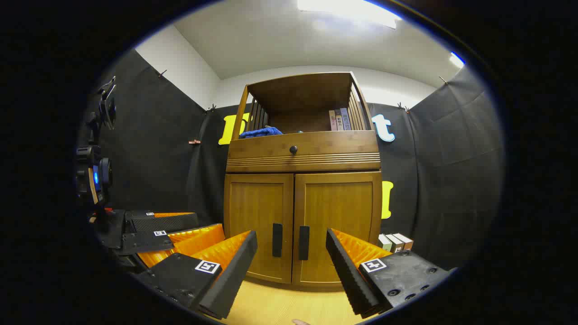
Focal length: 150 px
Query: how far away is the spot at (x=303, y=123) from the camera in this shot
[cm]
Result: Roughly 93.8 cm.
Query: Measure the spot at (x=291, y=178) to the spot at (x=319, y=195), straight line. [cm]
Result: They're about 11.1 cm apart.
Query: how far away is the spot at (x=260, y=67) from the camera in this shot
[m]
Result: Approximately 1.853 m.
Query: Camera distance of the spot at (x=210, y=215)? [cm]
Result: Close to 94.4 cm.
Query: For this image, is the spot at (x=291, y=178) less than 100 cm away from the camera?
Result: yes
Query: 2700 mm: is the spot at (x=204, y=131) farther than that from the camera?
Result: no
